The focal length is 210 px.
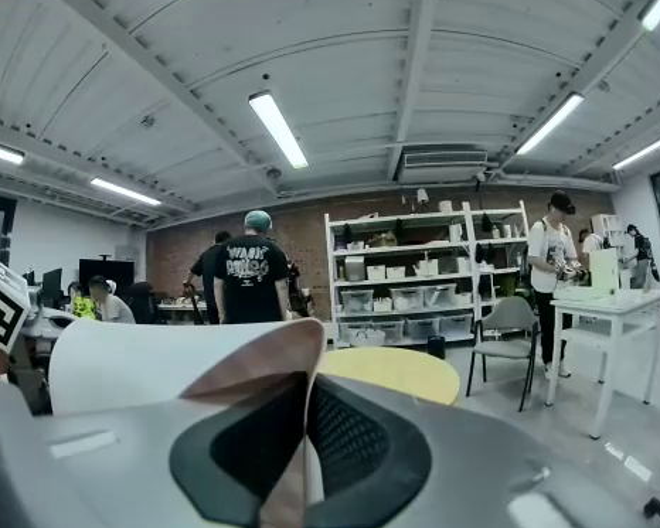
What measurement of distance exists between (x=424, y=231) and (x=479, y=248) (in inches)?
37.10

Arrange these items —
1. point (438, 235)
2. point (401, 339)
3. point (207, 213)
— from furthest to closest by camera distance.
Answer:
point (207, 213) > point (438, 235) > point (401, 339)

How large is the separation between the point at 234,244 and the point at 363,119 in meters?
2.097

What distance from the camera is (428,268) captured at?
2.797 metres

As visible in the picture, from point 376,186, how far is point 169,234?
452.6 centimetres

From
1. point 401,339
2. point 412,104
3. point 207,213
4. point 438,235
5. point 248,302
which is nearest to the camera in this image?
point 248,302

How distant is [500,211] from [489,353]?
7.608 ft

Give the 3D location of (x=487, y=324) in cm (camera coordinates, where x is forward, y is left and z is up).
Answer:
(164.0, -139.9, -52.2)

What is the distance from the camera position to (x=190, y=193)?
3.550 meters

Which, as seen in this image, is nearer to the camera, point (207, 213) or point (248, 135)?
point (248, 135)

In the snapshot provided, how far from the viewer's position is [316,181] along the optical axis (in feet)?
12.182

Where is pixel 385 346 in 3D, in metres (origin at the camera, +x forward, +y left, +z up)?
(2.523, -0.703, -1.009)

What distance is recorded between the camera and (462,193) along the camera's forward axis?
3.320 meters

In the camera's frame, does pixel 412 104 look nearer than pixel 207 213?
Yes

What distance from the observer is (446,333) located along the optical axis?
2636mm

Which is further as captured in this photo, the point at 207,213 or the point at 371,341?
the point at 207,213

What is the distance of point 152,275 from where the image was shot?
411.2 centimetres

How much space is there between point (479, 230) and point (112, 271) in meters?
6.836

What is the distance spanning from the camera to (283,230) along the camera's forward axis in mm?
3730

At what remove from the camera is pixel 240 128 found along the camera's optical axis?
6.988 ft

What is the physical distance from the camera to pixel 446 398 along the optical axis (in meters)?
0.510

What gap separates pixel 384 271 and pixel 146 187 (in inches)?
163.38

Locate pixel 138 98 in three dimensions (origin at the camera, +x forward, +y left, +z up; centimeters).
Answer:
(126.6, 178.3, 162.4)
